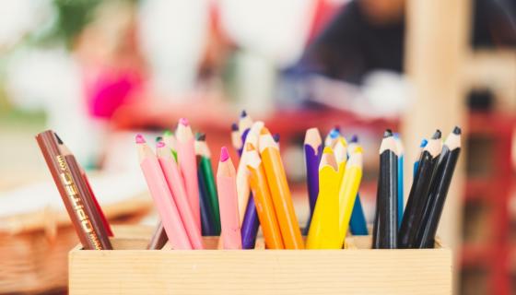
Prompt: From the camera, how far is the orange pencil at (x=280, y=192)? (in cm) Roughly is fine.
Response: 51

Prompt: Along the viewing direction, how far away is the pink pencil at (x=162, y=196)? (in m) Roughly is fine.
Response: 0.51

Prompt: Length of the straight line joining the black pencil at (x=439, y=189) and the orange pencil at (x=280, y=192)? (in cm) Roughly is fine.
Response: 9

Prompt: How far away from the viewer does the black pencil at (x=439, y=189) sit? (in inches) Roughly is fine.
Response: 20

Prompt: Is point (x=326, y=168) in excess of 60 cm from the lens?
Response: no

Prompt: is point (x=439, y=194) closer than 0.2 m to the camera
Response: no

